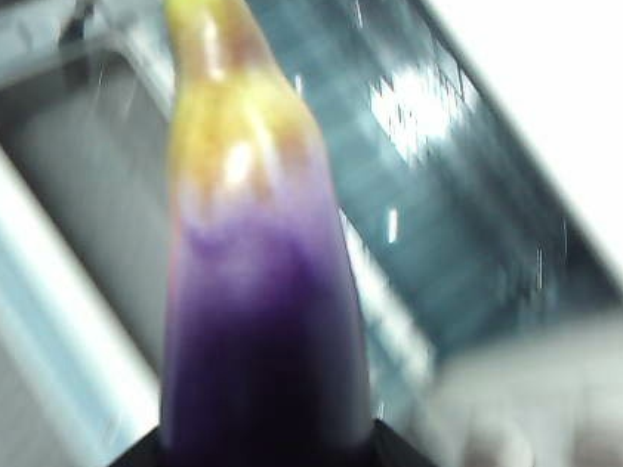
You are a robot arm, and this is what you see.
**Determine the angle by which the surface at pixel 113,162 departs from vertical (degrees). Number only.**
84

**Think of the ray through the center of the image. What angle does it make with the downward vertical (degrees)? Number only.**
25

